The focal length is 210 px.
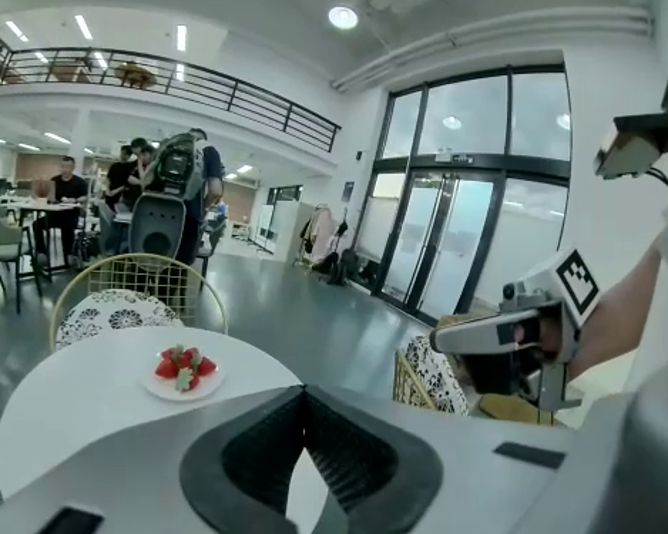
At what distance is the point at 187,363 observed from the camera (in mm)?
288

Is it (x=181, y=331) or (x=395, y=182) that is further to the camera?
(x=395, y=182)

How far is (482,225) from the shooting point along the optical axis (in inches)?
111.81

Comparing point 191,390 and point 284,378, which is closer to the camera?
point 191,390

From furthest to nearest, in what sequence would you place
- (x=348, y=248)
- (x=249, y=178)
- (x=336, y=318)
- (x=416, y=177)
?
(x=249, y=178) → (x=348, y=248) → (x=416, y=177) → (x=336, y=318)

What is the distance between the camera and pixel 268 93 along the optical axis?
3527 millimetres

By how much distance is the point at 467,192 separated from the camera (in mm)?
3011

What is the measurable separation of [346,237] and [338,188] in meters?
1.163

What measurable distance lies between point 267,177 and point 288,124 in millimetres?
1680

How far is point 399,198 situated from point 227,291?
326.5 cm

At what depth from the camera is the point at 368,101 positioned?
413.9 centimetres

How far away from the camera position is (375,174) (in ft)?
14.170

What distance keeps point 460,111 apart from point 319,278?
153.84 inches

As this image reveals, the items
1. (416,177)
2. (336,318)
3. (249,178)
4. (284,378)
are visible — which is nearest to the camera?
(284,378)

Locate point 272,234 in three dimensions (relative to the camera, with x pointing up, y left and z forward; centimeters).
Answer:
(89.1, 161.3, 554.9)

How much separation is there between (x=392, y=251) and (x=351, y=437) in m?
3.982

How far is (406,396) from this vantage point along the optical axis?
1.414 feet

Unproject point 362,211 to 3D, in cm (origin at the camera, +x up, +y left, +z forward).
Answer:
(115.0, -59.9, 445.5)

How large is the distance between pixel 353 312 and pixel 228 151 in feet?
13.901

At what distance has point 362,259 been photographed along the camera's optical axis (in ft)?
14.251

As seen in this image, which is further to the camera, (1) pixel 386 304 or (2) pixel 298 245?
(2) pixel 298 245

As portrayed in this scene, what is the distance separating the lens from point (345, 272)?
4.247 meters

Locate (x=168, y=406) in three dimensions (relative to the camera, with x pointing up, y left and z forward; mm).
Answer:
(-202, 232, 217)
